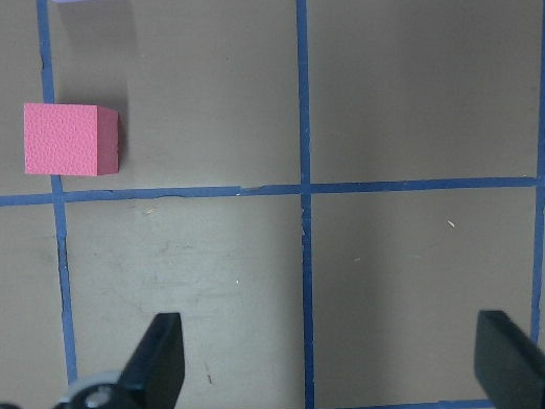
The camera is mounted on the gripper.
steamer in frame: no
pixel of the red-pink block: column 70, row 139
